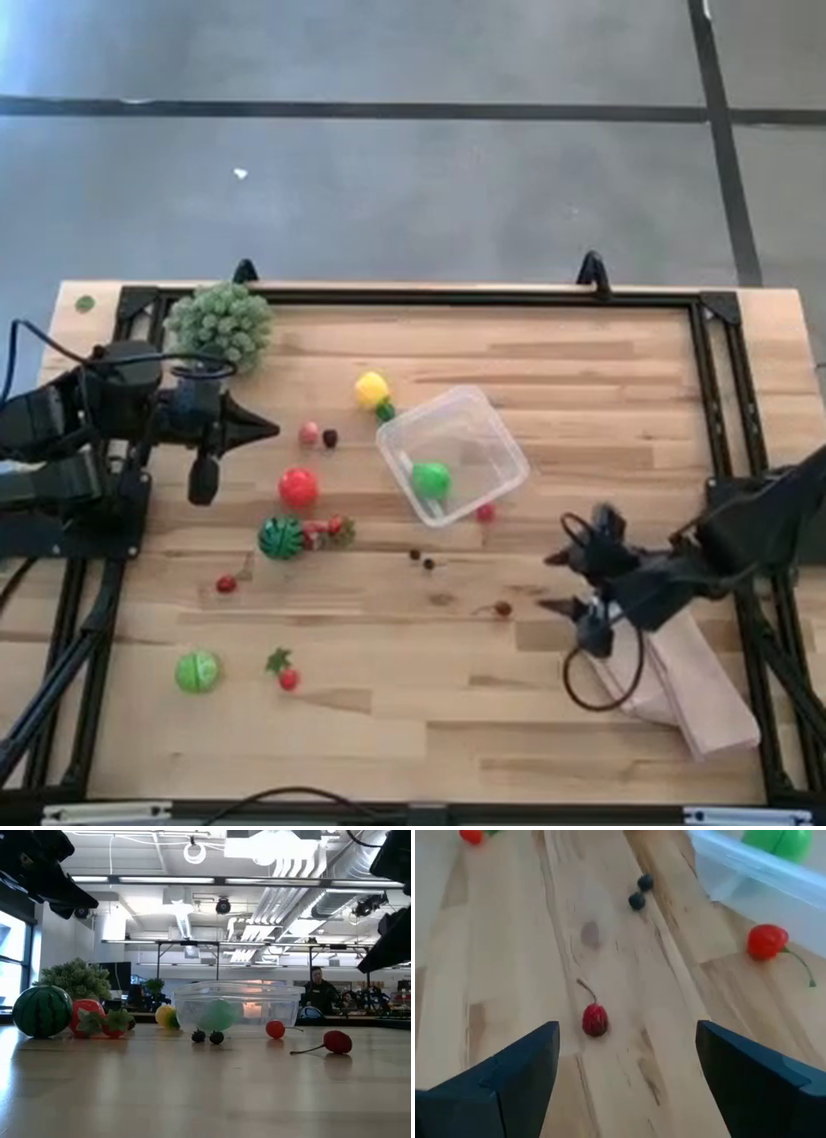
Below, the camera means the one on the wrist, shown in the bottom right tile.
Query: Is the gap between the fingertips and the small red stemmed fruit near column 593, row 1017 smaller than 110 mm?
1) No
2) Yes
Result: 2
